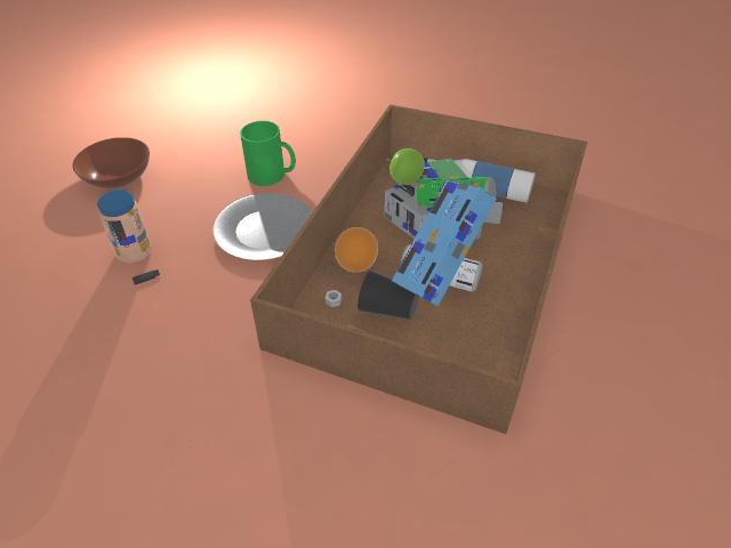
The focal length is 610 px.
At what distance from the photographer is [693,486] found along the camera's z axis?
0.828m

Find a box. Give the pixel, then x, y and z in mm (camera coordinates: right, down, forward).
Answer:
(443, 240), at (115, -50, 909)

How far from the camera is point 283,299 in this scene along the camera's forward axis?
1.005 meters

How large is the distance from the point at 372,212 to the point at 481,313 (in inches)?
12.60

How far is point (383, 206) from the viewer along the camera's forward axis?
4.060ft

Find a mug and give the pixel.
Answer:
(264, 153)

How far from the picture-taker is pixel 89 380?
0.940 meters

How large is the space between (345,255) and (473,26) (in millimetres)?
1105

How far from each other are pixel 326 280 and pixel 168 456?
0.403 metres

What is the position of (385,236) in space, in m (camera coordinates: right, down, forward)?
(0.038, -0.071, 1.172)

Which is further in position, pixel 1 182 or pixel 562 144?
pixel 1 182

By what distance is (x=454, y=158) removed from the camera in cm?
131.3

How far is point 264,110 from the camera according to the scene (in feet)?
4.954

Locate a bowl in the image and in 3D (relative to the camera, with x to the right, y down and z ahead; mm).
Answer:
(112,162), at (-566, -250, 1337)

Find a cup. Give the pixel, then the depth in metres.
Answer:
(386, 297), 0.982 metres

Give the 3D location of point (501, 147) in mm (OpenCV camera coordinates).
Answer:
(276, -256, 1254)

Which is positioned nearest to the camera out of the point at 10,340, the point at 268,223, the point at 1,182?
the point at 10,340

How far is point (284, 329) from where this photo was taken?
3.007 feet

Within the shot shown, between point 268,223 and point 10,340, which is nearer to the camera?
point 10,340

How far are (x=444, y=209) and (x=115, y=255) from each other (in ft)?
2.029

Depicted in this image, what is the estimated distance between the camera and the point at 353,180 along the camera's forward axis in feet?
3.865
